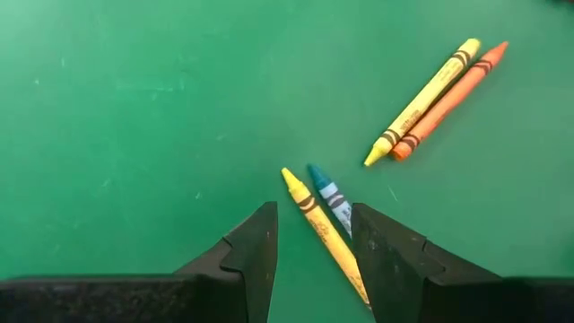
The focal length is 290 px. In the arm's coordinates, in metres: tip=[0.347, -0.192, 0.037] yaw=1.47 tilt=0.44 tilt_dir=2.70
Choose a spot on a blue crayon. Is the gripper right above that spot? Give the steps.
Blue crayon: at (326, 187)
Spot straight below the gripper: (300, 207)
Error right in the picture: about 0.013 m
Error up in the picture: about 0.009 m
Picture right, in the arm's axes = (cos(yaw), sin(yaw)) = (cos(1.47), sin(1.47)) = (0.101, 0.995)
Picture up, in the arm's axes = (-sin(yaw), cos(yaw)) = (-0.995, 0.101)
Move = error right * picture right + error up * picture up = 0.013 * (0.101, 0.995) + 0.009 * (-0.995, 0.101) = (-0.008, 0.014) m
New position = tip + move = (0.347, -0.192) + (-0.008, 0.014) = (0.339, -0.178) m
Length of the move = sqrt((-0.008)^2 + 0.014^2) = 0.016 m
Lined up (within 0.02 m)? 0.016 < 0.02, so yes
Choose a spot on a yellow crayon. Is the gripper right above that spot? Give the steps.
Yellow crayon: at (463, 55)
Spot straight below the gripper: (300, 207)
Error right in the picture: about 0.087 m
Error up in the picture: about 0.080 m
Picture right, in the arm's axes = (cos(yaw), sin(yaw)) = (cos(1.47), sin(1.47)) = (0.101, 0.995)
Picture up, in the arm's axes = (-sin(yaw), cos(yaw)) = (-0.995, 0.101)
Move = error right * picture right + error up * picture up = 0.087 * (0.101, 0.995) + 0.080 * (-0.995, 0.101) = (-0.071, 0.095) m
New position = tip + move = (0.347, -0.192) + (-0.071, 0.095) = (0.276, -0.097) m
Length of the move = sqrt((-0.071)^2 + 0.095^2) = 0.119 m
Lined up (within 0.02 m)? 0.119 >= 0.02, so no
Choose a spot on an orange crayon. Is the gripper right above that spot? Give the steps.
Orange crayon: at (481, 68)
Spot straight below the gripper: (300, 207)
Error right in the picture: about 0.098 m
Error up in the picture: about 0.073 m
Picture right, in the arm's axes = (cos(yaw), sin(yaw)) = (cos(1.47), sin(1.47)) = (0.101, 0.995)
Picture up, in the arm's axes = (-sin(yaw), cos(yaw)) = (-0.995, 0.101)
Move = error right * picture right + error up * picture up = 0.098 * (0.101, 0.995) + 0.073 * (-0.995, 0.101) = (-0.063, 0.105) m
New position = tip + move = (0.347, -0.192) + (-0.063, 0.105) = (0.284, -0.087) m
Length of the move = sqrt((-0.063)^2 + 0.105^2) = 0.122 m
Lined up (within 0.02 m)? 0.122 >= 0.02, so no
